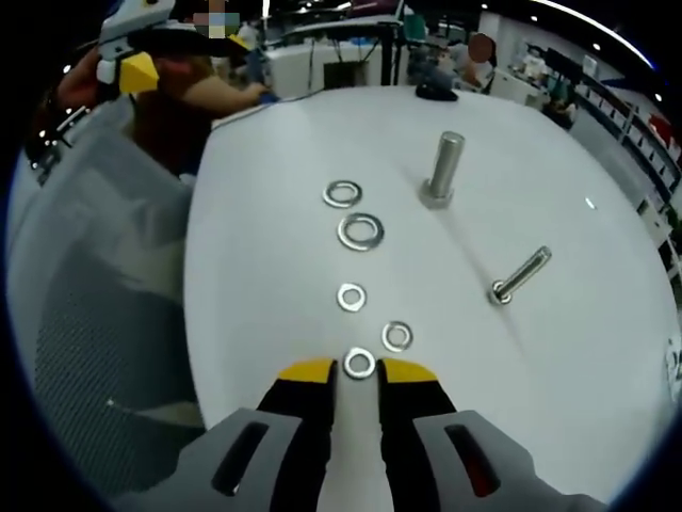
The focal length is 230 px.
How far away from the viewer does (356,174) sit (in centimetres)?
21.4

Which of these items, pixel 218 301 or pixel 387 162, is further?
pixel 387 162

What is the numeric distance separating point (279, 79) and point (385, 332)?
221.8 cm

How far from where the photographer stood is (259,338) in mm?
131

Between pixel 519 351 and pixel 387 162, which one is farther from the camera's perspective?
pixel 387 162

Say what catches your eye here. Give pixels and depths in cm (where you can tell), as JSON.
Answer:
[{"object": "white table", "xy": [268, 321], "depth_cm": 13.7}, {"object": "small bolt", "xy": [521, 273], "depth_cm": 11.0}, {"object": "small washer", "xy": [359, 364], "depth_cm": 12.3}, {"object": "chair", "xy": [108, 353]}, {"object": "large bolt", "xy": [442, 170], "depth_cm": 16.1}]

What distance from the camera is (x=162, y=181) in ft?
0.593

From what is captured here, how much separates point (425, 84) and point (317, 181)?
1.268ft

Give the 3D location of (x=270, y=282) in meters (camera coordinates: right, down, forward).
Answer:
(-0.055, 0.015, 0.153)

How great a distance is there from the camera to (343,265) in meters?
0.159

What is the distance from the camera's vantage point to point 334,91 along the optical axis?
0.386 meters

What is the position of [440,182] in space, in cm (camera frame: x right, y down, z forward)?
(7.7, -6.5, 17.1)

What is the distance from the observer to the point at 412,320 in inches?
5.37

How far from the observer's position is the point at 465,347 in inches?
4.91

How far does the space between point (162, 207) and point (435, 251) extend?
0.275 metres

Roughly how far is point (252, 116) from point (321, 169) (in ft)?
0.827

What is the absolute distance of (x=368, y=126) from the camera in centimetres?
27.7

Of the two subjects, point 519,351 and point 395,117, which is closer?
point 519,351
